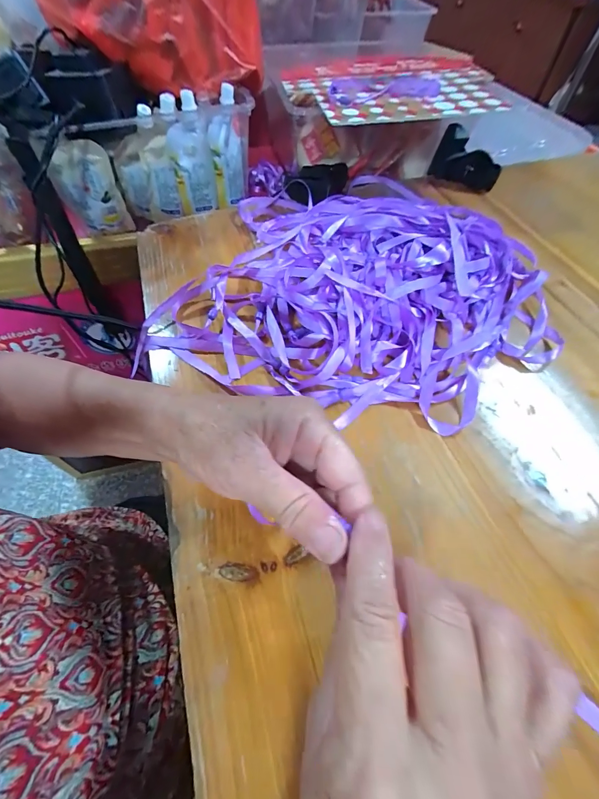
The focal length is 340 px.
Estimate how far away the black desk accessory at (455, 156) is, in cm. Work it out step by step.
Edges: (437, 147), (499, 176)
True span ≈ 10.1 cm
Apparent span = √((499 - 437)² + (176 - 147)²) = 68 px
Depth = focal length × true span / apparent span = 340 × 10.1 / 68 = 50.5 cm
